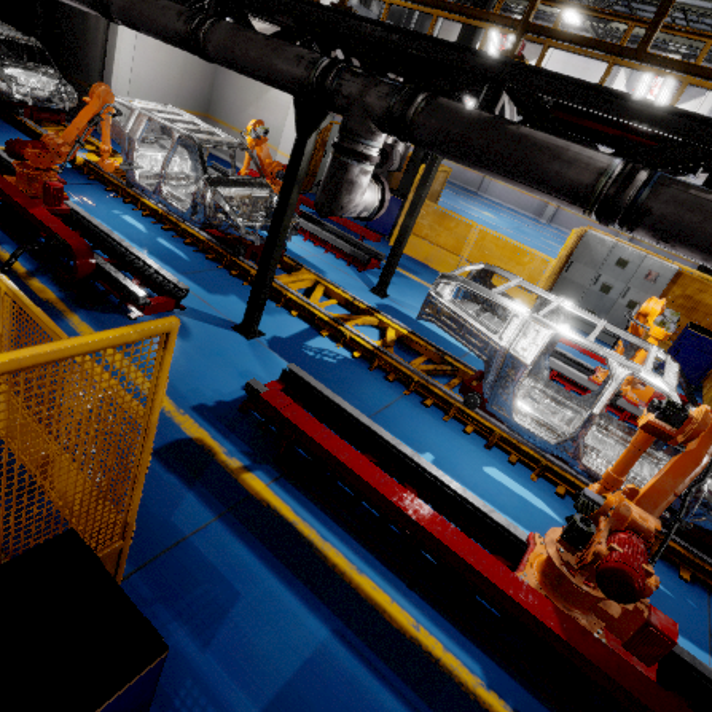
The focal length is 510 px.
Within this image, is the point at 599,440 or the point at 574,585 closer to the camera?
the point at 574,585

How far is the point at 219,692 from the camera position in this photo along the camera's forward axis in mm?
3355

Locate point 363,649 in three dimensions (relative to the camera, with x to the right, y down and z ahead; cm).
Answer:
(4, 220, 400)

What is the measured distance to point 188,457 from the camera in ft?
16.1

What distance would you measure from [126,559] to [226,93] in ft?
50.7

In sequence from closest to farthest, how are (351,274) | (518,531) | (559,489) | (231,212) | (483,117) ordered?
1. (483,117)
2. (518,531)
3. (559,489)
4. (231,212)
5. (351,274)

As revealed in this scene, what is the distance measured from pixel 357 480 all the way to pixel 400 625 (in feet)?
3.86

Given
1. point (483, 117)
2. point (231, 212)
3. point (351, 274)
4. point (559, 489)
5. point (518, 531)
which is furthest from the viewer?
point (351, 274)

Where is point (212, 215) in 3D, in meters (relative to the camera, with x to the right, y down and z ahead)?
(-2.60, -2.53, 8.81)

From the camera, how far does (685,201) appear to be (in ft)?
12.7

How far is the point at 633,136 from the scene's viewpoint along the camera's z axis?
212 inches

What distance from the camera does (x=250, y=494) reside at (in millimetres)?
4813

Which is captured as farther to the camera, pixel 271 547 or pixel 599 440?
pixel 599 440

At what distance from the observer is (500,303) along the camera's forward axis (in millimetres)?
6533

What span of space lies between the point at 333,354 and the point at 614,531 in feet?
14.2

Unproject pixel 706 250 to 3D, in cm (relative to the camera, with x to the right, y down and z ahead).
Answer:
(250, -78, 389)

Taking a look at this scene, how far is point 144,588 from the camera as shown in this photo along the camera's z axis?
370 cm

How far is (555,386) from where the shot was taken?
26.5 ft

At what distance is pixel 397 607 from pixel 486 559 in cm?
84

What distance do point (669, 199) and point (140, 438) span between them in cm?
403

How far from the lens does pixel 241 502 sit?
185 inches

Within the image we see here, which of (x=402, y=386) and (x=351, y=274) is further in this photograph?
(x=351, y=274)

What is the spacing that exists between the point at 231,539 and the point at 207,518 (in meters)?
0.28
